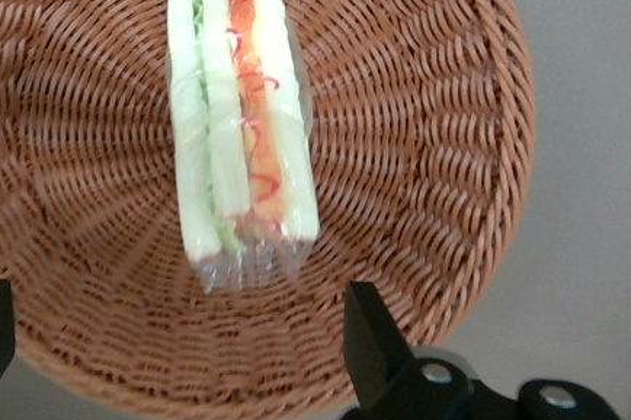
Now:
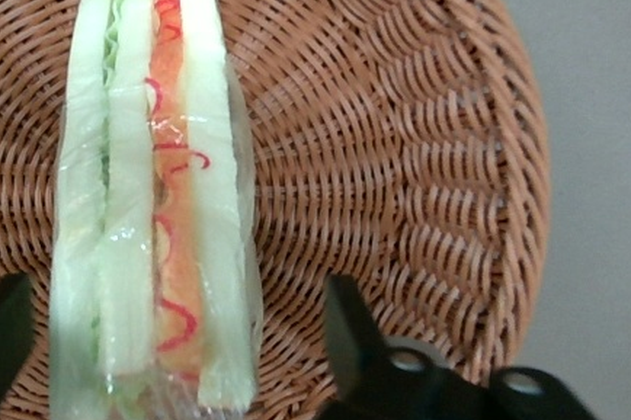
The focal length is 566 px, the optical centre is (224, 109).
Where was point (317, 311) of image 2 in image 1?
[355, 219]
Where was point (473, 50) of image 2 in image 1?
[472, 2]
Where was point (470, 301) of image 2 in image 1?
[475, 200]
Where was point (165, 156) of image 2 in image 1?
[246, 81]
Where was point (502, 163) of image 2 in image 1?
[497, 89]
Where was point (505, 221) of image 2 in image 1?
[500, 135]
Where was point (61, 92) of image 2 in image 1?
[152, 47]
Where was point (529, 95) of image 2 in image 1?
[517, 35]
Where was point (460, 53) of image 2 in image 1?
[462, 5]
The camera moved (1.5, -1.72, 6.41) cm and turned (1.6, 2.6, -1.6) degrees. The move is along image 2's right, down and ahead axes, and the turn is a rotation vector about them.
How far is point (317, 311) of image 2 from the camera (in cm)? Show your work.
Same point in image 1: (355, 219)
Lens distortion: small
Without the rotation = (355, 219) rotated by (-1.6, -2.6, 1.6) degrees = (326, 238)
Shift in y = 238 − 311 = -73 px
Pixels from centre = 238 − 109 = 129 px
Depth = (focal length × move down − pixels from centre × move ahead) / shift = (566 × (-1.72) − 129 × 6.41) / (-73) = (-973.52 − 826.89) / (-73) = -1800.41 / (-73) = 24.7 cm
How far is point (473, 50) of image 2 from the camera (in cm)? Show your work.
Same point in image 1: (472, 2)
Lens distortion: small
Without the rotation = (472, 2) rotated by (-1.6, -2.6, 1.6) degrees = (443, 27)
Shift in x = 443 − 473 = -30 px
Pixels from centre = 443 − 224 = 219 px
Depth = (focal length × move right − pixels from centre × move ahead) / shift = (566 × 1.5 − 219 × 6.41) / (-30) = (849 − 1403.79) / (-30) = -554.79 / (-30) = 18.5 cm
